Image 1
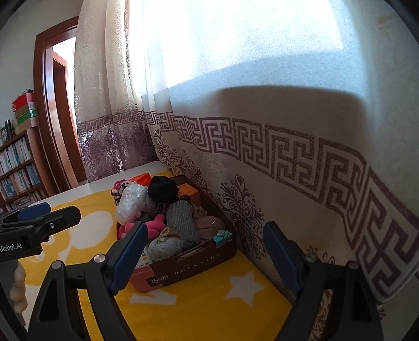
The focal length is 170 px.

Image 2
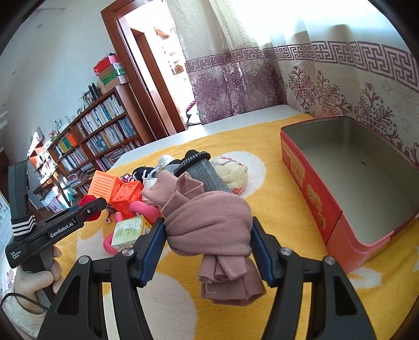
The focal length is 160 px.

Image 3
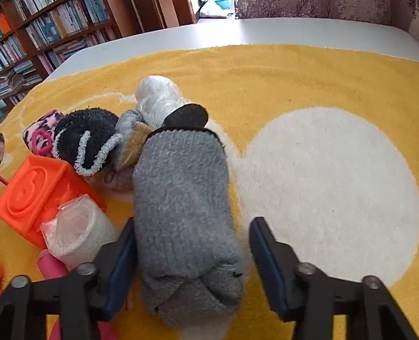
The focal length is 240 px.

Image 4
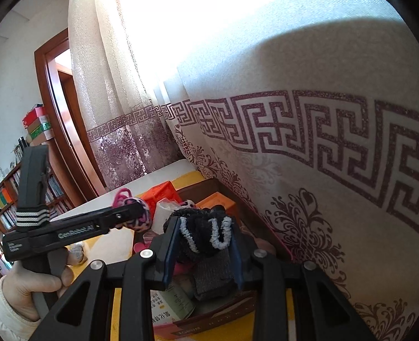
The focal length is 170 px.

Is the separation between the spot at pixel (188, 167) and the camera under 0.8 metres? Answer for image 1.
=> yes
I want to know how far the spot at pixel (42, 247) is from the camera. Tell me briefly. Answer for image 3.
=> Roughly 0.108 metres.
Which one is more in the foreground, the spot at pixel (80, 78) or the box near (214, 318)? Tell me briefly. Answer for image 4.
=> It's the box near (214, 318).
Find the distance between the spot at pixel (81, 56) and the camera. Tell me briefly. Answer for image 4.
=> 0.391 metres.
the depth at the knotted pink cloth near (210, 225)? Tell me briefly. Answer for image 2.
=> About 0.094 metres from the camera.
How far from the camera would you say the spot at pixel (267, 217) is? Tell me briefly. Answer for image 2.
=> Around 0.192 metres.
